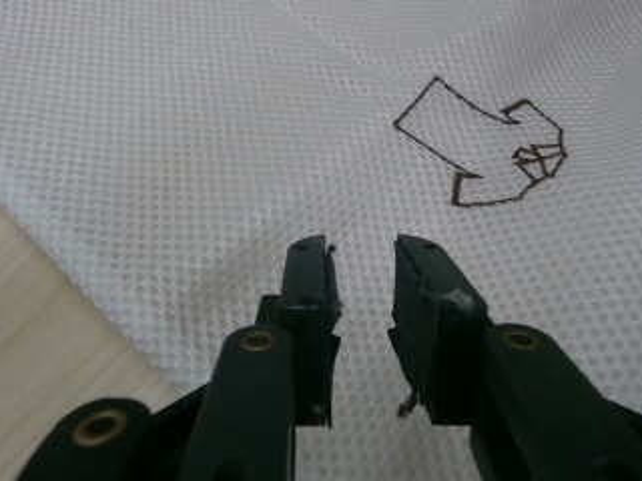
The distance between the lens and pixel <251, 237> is 15.4 centimetres.
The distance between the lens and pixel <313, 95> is 18.2 centimetres.
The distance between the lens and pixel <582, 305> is 14.8 centimetres.
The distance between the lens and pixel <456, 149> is 17.5 centimetres.
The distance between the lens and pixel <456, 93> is 18.7 centimetres.
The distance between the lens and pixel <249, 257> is 15.0 centimetres.
